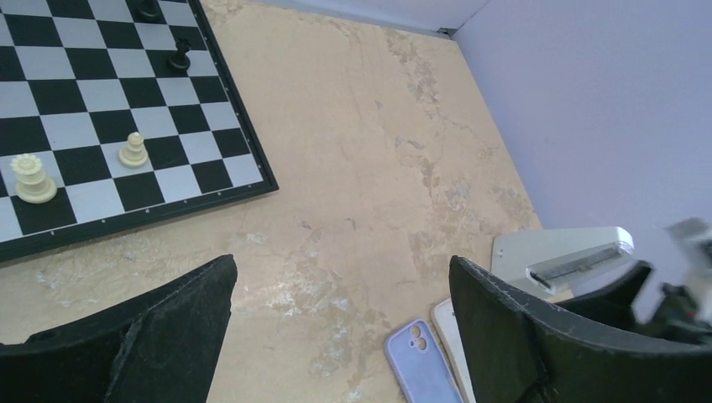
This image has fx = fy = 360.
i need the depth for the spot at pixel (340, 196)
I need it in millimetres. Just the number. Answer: 499
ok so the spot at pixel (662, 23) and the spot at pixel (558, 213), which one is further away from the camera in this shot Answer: spot at pixel (558, 213)
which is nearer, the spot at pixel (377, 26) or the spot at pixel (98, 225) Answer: spot at pixel (98, 225)
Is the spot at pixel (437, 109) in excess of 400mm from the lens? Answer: yes
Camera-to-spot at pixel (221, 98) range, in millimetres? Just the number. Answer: 426
